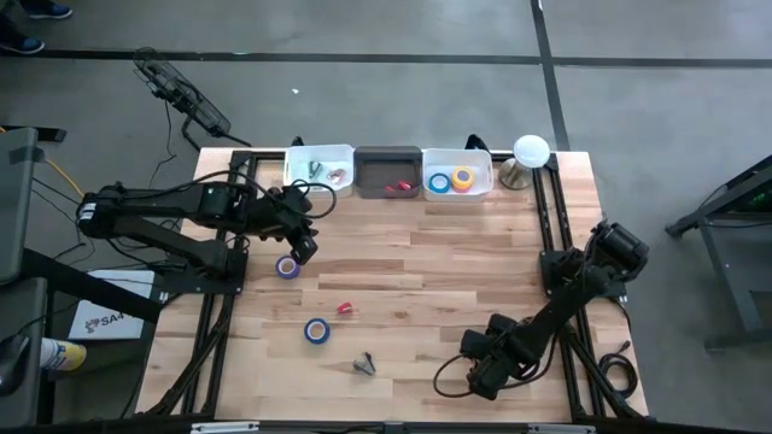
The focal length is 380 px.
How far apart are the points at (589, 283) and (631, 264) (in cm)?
8.4
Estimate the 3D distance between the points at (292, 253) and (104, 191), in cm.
33.6
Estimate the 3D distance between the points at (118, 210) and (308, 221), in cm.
34.9
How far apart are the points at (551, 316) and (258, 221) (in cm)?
54.1
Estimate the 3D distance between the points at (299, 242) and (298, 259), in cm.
3.3
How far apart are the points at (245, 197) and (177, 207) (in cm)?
10.8
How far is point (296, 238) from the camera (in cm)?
77.1
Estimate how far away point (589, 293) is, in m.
0.645
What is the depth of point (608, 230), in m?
0.674
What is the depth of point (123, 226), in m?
0.731
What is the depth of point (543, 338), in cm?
69.3
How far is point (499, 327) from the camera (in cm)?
89.9
